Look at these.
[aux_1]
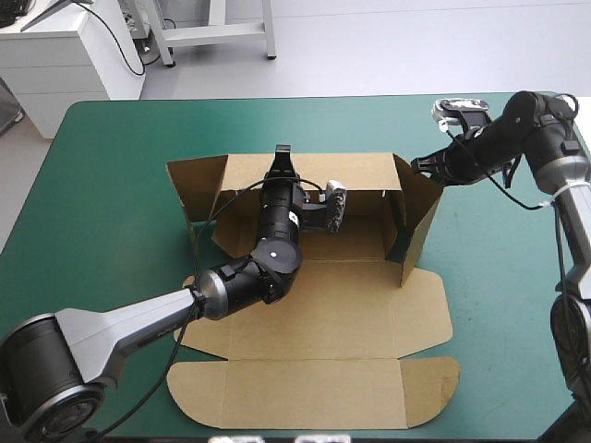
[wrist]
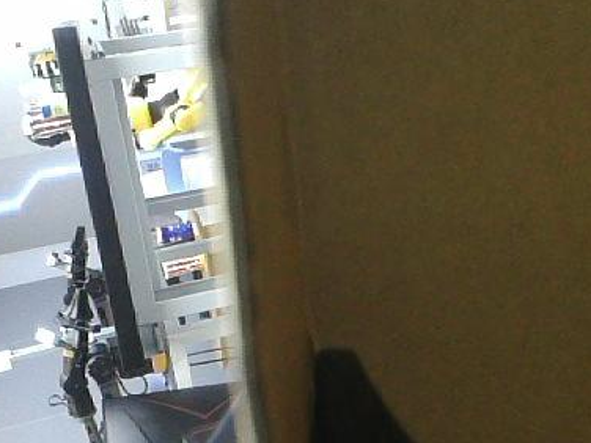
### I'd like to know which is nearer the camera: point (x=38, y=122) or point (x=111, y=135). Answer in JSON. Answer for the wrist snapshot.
{"result": "point (x=111, y=135)"}

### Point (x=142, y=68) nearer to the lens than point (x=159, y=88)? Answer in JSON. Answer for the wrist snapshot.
{"result": true}

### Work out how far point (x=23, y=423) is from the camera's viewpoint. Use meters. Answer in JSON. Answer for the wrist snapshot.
{"result_m": 3.19}

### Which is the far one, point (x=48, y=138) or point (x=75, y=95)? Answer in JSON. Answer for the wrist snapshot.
{"result": "point (x=48, y=138)"}

